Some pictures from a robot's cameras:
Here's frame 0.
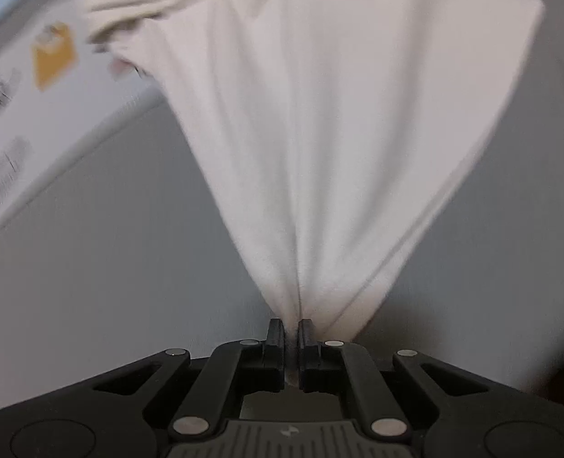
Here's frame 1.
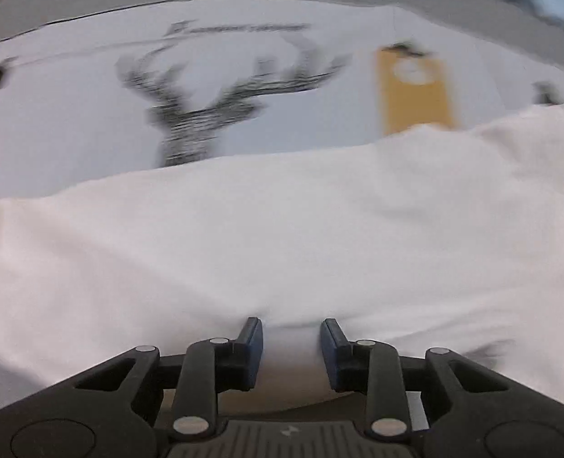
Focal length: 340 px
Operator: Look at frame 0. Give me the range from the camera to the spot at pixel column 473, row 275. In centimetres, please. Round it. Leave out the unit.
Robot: 20
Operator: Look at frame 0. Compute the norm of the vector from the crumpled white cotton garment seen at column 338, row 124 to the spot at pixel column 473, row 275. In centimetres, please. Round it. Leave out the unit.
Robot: 13
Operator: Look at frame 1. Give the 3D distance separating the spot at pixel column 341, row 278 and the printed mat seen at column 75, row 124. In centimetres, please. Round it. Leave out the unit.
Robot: 23
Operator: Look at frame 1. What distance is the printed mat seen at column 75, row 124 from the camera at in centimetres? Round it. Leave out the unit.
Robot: 23
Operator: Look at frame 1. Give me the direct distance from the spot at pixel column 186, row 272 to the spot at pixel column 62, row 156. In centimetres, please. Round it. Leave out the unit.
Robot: 14
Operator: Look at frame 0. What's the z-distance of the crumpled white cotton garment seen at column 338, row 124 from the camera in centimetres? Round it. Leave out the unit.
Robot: 18
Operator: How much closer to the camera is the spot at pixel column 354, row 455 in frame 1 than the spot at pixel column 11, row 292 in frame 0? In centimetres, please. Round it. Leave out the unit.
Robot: 18
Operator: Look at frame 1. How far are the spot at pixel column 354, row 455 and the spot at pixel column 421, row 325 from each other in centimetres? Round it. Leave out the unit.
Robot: 12
